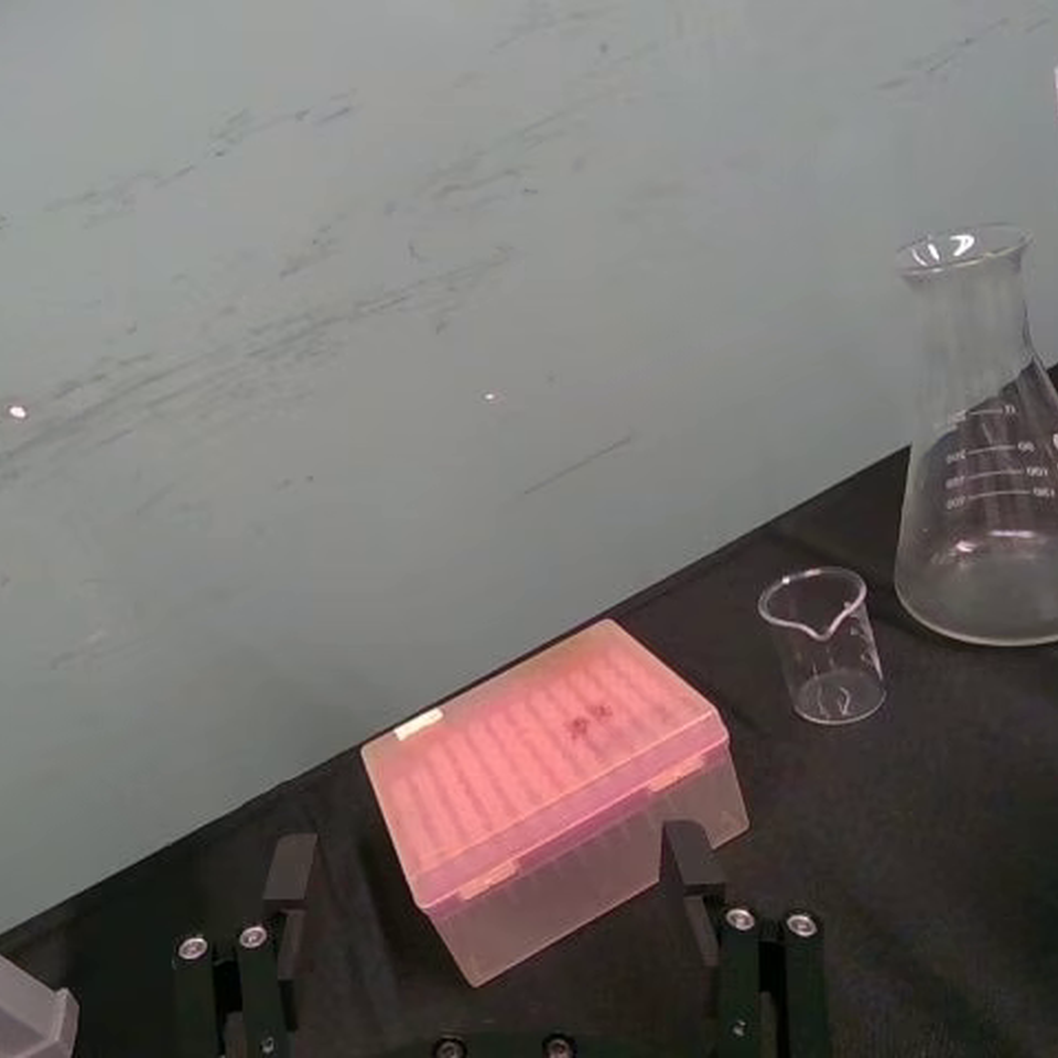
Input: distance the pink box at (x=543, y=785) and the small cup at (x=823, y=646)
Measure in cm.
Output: 11.4
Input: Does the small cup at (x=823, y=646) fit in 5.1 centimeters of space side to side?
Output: Yes
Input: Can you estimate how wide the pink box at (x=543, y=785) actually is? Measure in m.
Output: 0.113
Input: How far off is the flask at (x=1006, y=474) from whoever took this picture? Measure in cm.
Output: 30.6
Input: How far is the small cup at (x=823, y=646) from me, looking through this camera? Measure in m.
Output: 0.314
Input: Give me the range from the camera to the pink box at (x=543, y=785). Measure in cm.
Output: 29.5
